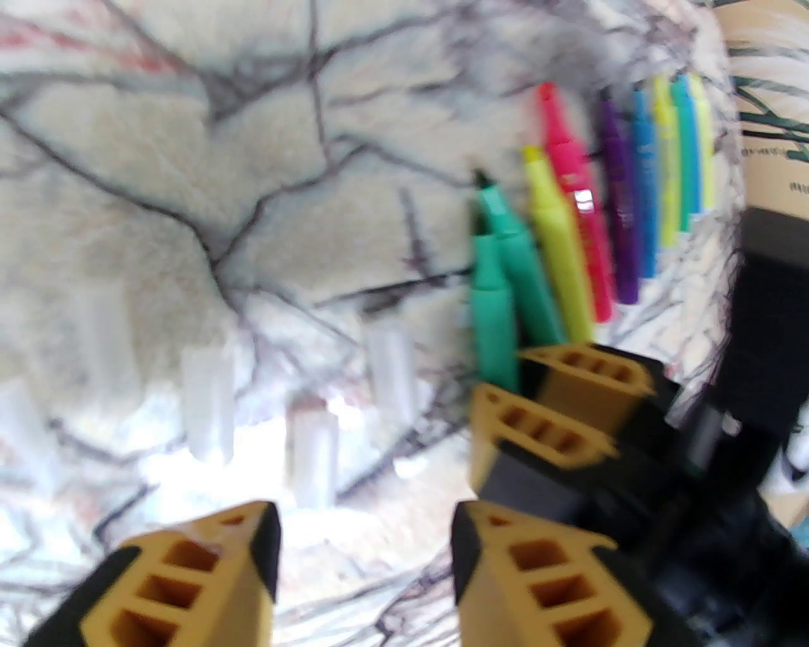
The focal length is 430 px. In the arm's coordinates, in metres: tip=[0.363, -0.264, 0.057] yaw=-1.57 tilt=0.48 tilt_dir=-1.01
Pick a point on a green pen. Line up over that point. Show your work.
Green pen: pixel (538, 311)
Spot straight below the gripper: (284, 418)
Gap right in the image: about 0.101 m
Gap up in the image: about 0.029 m
Image right, in the arm's axes = (cos(yaw), sin(yaw)) = (cos(-1.57), sin(-1.57)) = (0.001, -1.000)
Image up, in the arm's axes = (-sin(yaw), cos(yaw)) = (1.000, 0.001)
Move = gap right * image right + gap up * image up = 0.101 * (0.001, -1.000) + 0.029 * (1.000, 0.001) = (0.029, -0.101) m
Target = tip + move = (0.363, -0.264) + (0.029, -0.101) = (0.392, -0.365) m
Length of the move = sqrt(0.029^2 + (-0.101)^2) = 0.105 m
Already lined up (within 0.02 m)? 0.105 >= 0.02, so no
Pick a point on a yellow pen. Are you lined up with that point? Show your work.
Yellow pen: pixel (552, 210)
Spot straight below the gripper: (284, 418)
Gap right in the image: about 0.106 m
Gap up in the image: about 0.070 m
Image right, in the arm's axes = (cos(yaw), sin(yaw)) = (cos(-1.57), sin(-1.57)) = (0.001, -1.000)
Image up, in the arm's axes = (-sin(yaw), cos(yaw)) = (1.000, 0.001)
Move = gap right * image right + gap up * image up = 0.106 * (0.001, -1.000) + 0.070 * (1.000, 0.001) = (0.070, -0.106) m
Target = tip + move = (0.363, -0.264) + (0.070, -0.106) = (0.433, -0.370) m
Length of the move = sqrt(0.070^2 + (-0.106)^2) = 0.127 m
Lined up (within 0.02 m)? 0.127 >= 0.02, so no
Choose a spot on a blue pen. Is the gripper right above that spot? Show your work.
Blue pen: pixel (644, 140)
Spot straight below the gripper: (284, 418)
Gap right in the image: about 0.198 m
Gap up in the image: about 0.120 m
Image right, in the arm's axes = (cos(yaw), sin(yaw)) = (cos(-1.57), sin(-1.57)) = (0.001, -1.000)
Image up, in the arm's axes = (-sin(yaw), cos(yaw)) = (1.000, 0.001)
Move = gap right * image right + gap up * image up = 0.198 * (0.001, -1.000) + 0.120 * (1.000, 0.001) = (0.120, -0.198) m
Target = tip + move = (0.363, -0.264) + (0.120, -0.198) = (0.483, -0.462) m
Length of the move = sqrt(0.120^2 + (-0.198)^2) = 0.232 m
Lined up (within 0.02 m)? 0.232 >= 0.02, so no
